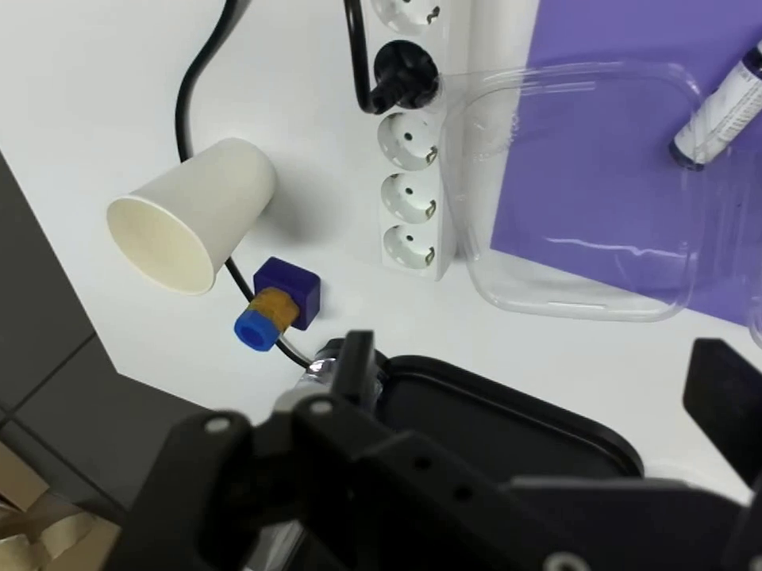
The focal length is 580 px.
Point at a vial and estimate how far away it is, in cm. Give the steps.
Position in the image: (755, 82)
Endpoints: (724, 79), (759, 111)
Size in the image = sqrt((759 - 724)**2 + (111 - 79)**2) = 47 px
Actual size ~ 2.3 cm
Distance = focal length * actual size / size in the image = 580 * 2.3 / 47 = 28.4 cm
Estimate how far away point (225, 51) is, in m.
0.412
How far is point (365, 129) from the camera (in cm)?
41.2
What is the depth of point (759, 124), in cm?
31.0
